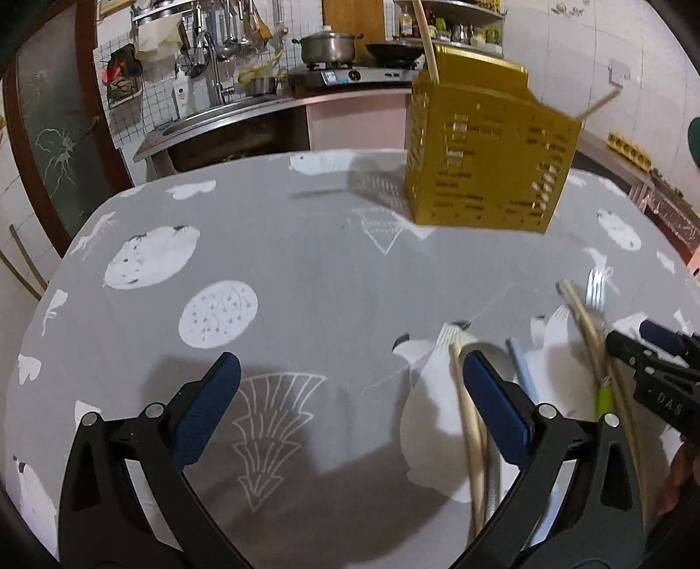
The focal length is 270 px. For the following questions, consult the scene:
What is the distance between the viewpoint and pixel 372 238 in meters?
0.22

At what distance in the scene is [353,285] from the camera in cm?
18.7

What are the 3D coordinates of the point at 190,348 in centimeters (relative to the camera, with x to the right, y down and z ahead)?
(-10.4, 4.5, 15.1)

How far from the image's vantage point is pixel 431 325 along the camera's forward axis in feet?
0.54

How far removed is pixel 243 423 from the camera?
121 mm

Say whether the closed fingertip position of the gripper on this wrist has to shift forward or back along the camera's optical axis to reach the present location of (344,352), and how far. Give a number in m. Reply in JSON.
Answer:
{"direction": "forward", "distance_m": 0.022}

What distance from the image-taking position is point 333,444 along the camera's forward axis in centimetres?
11.5

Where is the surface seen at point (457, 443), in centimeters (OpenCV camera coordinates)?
(5.5, 8.4, 11.2)

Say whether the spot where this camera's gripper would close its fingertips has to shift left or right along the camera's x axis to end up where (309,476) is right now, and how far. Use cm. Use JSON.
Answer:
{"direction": "left", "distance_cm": 1.9}

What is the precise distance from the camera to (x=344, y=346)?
0.15 metres

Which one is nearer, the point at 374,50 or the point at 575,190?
the point at 575,190

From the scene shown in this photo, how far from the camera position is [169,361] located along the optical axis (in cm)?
14.2

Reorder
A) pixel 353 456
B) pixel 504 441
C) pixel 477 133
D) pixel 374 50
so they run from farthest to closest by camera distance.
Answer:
1. pixel 374 50
2. pixel 477 133
3. pixel 353 456
4. pixel 504 441

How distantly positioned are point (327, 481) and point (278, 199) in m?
0.25

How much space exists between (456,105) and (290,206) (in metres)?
0.18

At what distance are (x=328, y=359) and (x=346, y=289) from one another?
2.07 inches

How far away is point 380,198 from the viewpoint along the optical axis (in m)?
0.26

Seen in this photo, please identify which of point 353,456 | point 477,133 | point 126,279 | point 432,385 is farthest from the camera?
point 126,279

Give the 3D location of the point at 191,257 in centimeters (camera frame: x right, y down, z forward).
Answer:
(-14.1, -1.9, 21.1)

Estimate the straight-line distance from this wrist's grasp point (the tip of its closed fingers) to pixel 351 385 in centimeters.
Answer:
2.4

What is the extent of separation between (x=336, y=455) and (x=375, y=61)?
160.5 centimetres

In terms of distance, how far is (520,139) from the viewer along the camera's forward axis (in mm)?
167

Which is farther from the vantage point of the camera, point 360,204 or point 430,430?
point 360,204

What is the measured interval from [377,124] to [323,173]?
0.98 metres

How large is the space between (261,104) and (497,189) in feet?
2.80

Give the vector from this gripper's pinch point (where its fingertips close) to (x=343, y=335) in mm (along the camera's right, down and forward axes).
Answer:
(-4, -1, 30)

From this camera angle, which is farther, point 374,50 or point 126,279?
point 374,50
